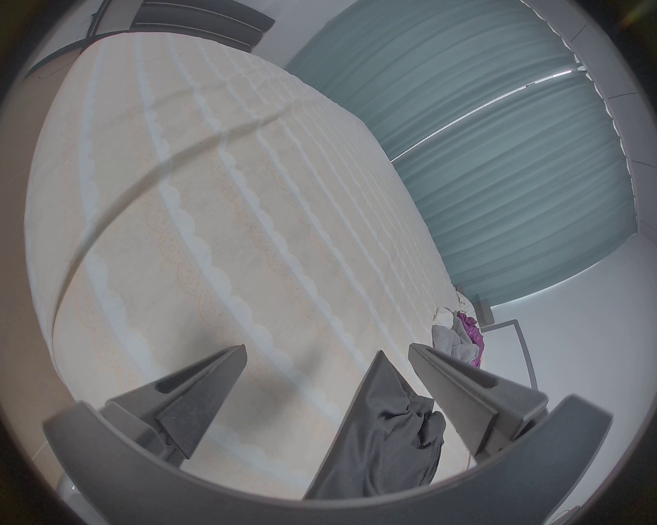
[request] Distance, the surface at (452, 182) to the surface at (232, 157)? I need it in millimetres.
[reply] roughly 1565 millimetres
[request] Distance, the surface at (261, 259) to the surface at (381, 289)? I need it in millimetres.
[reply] roughly 224 millimetres
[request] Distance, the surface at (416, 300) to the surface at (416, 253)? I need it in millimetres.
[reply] roughly 233 millimetres
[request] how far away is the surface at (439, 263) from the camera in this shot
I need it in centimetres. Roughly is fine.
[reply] roughly 100 centimetres
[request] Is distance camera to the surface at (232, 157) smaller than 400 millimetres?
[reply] yes
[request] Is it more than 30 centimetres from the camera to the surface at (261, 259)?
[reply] no
